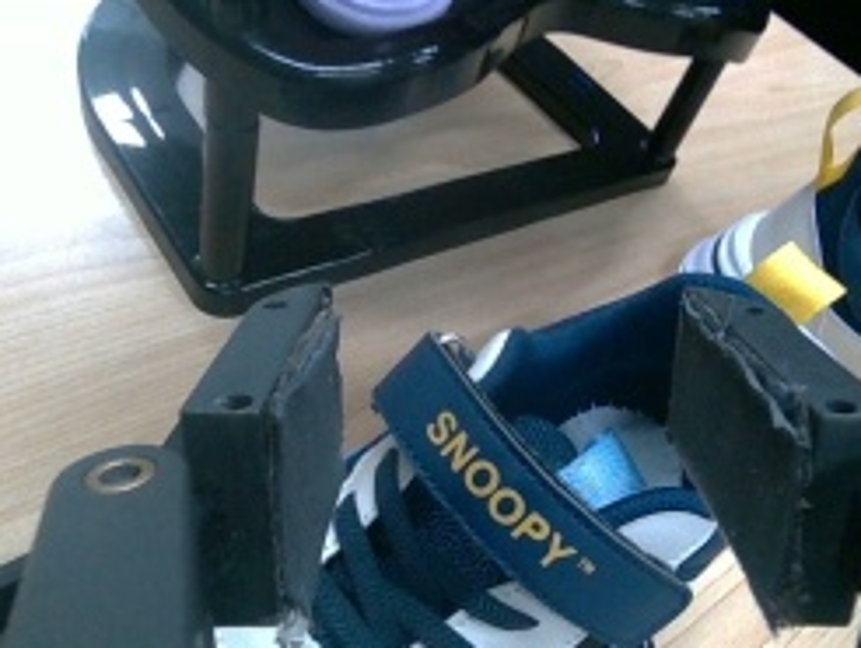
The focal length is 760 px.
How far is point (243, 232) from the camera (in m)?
0.26
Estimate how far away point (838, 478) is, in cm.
7.7
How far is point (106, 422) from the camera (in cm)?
23.8
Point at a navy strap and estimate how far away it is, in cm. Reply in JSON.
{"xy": [575, 562], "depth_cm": 15.4}
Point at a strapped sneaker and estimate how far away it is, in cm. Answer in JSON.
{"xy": [523, 541], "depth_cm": 15.3}
